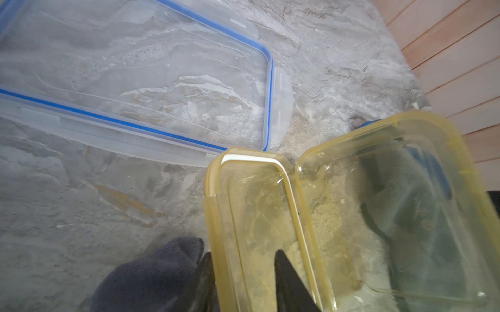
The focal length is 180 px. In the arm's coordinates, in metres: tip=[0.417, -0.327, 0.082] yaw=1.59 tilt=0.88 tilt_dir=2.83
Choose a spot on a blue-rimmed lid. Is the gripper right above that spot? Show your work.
Blue-rimmed lid: at (143, 68)
Spot straight below the gripper: (218, 246)
Gap right in the picture ≈ -0.083 m
Gap up in the picture ≈ 0.150 m
Picture right, in the arm's axes = (cos(yaw), sin(yaw)) = (cos(1.59), sin(1.59)) = (-0.019, 1.000)
Picture up, in the arm's axes = (-sin(yaw), cos(yaw)) = (-1.000, -0.019)
Move = gap right × picture right + gap up × picture up = -0.083 × (-0.019, 1.000) + 0.150 × (-1.000, -0.019) = (-0.148, -0.086) m
New position = tip + move = (0.417, -0.327) + (-0.148, -0.086) = (0.269, -0.413) m
Distance to move = √((-0.148)² + (-0.086)²) = 0.171 m
Lined up (within 0.02 m)? 0.171 ≥ 0.02, so no
